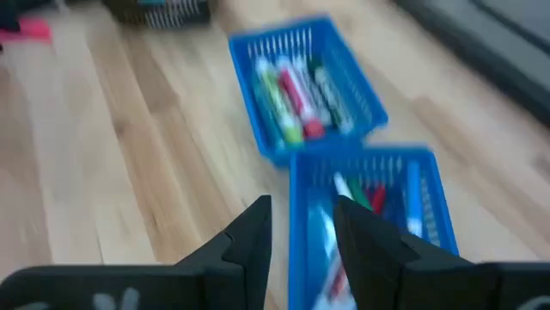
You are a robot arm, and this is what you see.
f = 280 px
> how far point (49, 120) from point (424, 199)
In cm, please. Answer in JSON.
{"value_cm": 41.4}
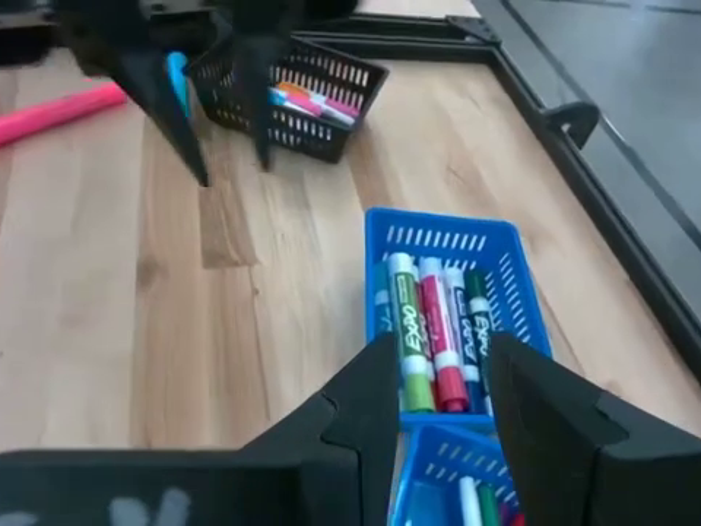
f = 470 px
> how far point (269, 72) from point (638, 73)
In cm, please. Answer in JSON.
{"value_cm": 315.6}
